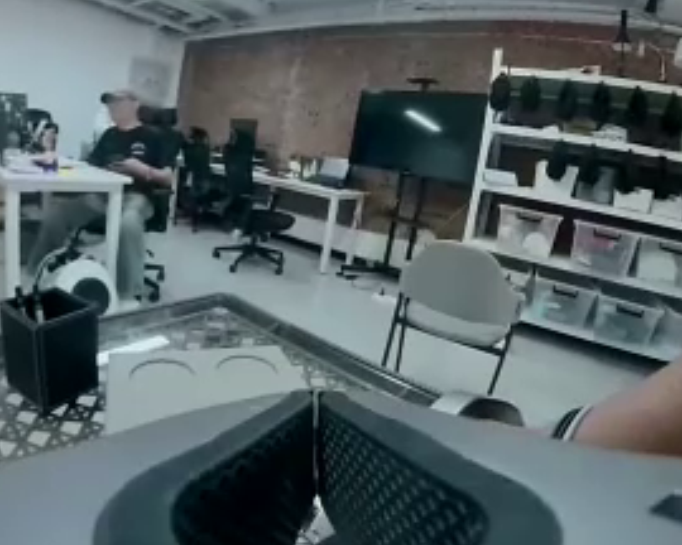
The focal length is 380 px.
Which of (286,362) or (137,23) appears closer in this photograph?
(286,362)

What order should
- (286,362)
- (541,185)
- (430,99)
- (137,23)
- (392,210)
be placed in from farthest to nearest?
(137,23) → (392,210) → (430,99) → (541,185) → (286,362)

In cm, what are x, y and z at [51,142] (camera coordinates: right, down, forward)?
(-209.1, -87.1, 219.4)

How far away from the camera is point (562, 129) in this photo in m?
2.328

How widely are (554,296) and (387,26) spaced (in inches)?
114.91

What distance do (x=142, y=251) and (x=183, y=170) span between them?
268.1 centimetres

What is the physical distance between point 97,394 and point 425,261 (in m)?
1.146

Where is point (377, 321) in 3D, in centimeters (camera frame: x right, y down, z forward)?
(24.4, 33.2, 256.8)

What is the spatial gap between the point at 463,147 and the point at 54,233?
113.25 inches

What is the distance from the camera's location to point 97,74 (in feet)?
11.732

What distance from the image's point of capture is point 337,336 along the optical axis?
7.397ft

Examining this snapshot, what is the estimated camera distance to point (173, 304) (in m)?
0.704

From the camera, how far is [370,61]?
343.9 centimetres

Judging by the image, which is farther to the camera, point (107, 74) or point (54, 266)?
point (107, 74)

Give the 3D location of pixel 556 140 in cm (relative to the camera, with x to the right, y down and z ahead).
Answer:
(149.4, -85.7, 232.1)

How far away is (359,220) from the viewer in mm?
3677

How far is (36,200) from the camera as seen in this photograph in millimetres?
2588

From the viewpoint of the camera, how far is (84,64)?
340.9cm

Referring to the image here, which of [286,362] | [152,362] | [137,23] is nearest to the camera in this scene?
[152,362]

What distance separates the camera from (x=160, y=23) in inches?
150.15

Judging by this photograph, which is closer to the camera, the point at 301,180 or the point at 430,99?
the point at 430,99

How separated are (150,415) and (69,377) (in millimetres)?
124

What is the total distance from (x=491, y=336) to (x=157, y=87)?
4.919 m
